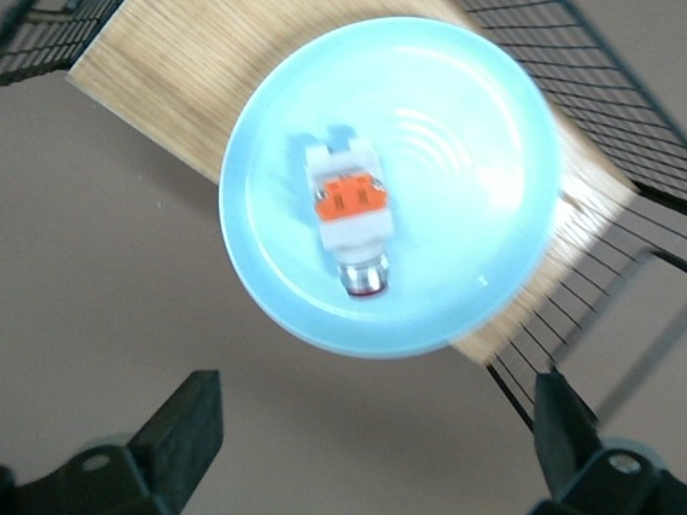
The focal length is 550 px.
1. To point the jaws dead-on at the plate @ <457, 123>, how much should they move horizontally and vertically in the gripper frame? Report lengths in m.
0.035 m right, 0.090 m up
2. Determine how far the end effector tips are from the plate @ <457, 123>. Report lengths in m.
Roughly 0.179 m
